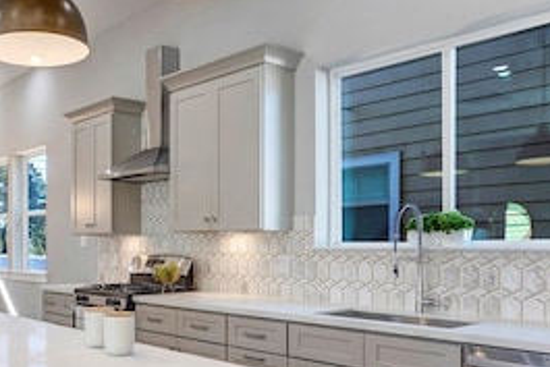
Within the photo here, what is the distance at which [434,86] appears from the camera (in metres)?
3.78

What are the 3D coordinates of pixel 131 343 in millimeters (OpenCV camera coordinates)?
(-480, 537, 1938)

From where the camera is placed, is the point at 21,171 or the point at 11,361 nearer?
the point at 11,361

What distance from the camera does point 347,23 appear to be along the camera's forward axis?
3964 mm

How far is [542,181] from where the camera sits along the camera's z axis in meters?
3.34

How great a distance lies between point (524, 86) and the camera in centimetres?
346

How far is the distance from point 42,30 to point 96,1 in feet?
10.8

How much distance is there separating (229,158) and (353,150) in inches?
30.7

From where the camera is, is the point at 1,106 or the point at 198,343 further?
the point at 1,106

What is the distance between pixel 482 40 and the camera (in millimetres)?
3586

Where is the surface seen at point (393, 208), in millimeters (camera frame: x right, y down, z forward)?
(663, 163, 3872)

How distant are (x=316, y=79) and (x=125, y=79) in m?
2.12

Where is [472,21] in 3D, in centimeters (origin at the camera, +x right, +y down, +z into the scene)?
(95, -81, 350)

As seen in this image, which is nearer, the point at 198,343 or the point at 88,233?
the point at 198,343

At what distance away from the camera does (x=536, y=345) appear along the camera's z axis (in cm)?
253

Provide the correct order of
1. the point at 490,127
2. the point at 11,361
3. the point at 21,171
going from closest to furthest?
the point at 11,361
the point at 490,127
the point at 21,171

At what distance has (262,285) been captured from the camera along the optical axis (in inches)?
167

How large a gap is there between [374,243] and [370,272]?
0.20 meters

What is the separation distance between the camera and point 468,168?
360cm

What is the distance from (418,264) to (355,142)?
0.95 m

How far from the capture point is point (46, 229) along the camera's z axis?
622cm

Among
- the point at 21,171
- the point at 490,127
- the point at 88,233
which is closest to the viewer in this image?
the point at 490,127

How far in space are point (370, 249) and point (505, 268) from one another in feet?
2.37
